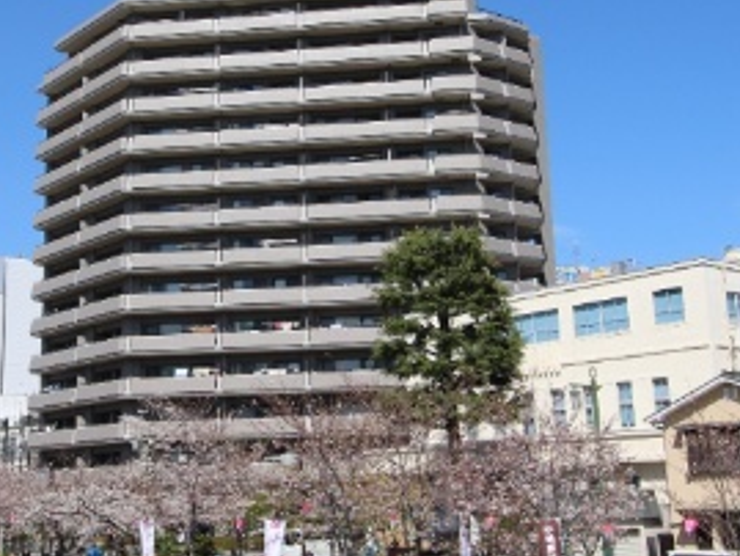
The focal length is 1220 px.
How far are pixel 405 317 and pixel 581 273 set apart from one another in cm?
1912

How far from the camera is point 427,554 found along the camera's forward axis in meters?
46.7

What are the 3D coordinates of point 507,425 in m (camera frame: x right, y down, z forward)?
(5.60, 6.03, 50.85)

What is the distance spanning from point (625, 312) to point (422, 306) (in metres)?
10.0

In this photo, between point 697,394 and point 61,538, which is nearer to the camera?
point 697,394

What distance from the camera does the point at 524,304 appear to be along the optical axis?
61.2 meters

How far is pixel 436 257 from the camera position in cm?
5264

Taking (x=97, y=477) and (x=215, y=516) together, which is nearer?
(x=215, y=516)

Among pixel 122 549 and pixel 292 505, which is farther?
pixel 122 549

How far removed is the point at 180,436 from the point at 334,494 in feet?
58.1

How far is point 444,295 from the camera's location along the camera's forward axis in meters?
52.2

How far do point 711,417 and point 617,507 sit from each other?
6573mm

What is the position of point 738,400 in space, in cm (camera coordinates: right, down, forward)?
(1301, 432, 4442)

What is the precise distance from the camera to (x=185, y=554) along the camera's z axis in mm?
48266

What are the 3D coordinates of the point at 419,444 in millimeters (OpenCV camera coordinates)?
(1974, 6758, 50171)

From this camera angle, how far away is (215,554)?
51.1 metres

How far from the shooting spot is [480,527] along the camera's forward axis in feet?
129

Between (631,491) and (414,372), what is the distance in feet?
36.4

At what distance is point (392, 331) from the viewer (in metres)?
52.4

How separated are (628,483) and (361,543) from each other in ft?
35.4

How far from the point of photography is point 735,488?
138 ft
